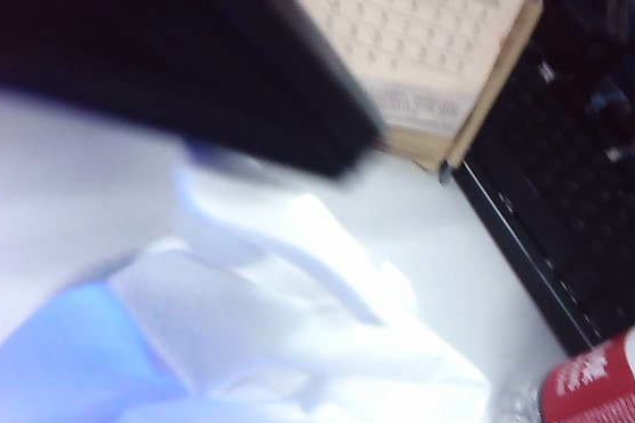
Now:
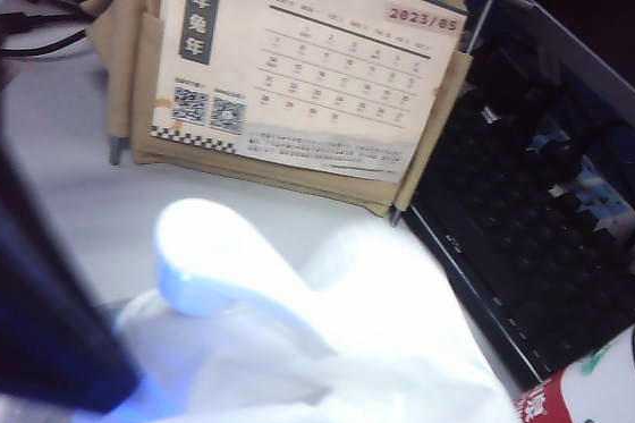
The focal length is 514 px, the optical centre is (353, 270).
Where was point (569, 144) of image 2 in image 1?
[628, 106]
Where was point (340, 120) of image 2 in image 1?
[399, 67]
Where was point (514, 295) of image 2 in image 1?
[567, 258]
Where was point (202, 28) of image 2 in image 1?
out of view
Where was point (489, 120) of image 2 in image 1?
[546, 76]
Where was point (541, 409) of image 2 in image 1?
[600, 371]
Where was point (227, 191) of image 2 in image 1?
hidden
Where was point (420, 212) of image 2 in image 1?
[473, 169]
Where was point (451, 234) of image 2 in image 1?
[505, 194]
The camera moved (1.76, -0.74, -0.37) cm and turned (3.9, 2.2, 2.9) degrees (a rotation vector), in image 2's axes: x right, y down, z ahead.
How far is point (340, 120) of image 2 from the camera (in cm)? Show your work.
Same point in image 1: (399, 67)
Lens distortion: small
Corrected for the turn = (399, 67) rotated by (-3.9, -2.2, -2.9) degrees = (369, 105)
Shift in x = 369 - 340 = 29 px
Pixels from centre = 369 - 353 = 16 px
Depth = (focal length · move right - pixels from centre · move ahead) / shift = (514 · 1.76 - 16 · (-0.37)) / 29 = (904.64 - (-5.92)) / 29 = 910.56 / 29 = 31.4 cm
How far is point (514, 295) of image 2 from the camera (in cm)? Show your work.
Same point in image 1: (567, 258)
Lens distortion: small
Corrected for the turn = (567, 258) rotated by (-3.9, -2.2, -2.9) degrees = (544, 283)
Shift in x = 544 - 514 = 30 px
Pixels from centre = 544 - 353 = 191 px
Depth = (focal length · move right - pixels from centre · move ahead) / shift = (514 · 1.76 - 191 · (-0.37)) / 30 = (904.64 - (-70.67)) / 30 = 975.31 / 30 = 32.5 cm
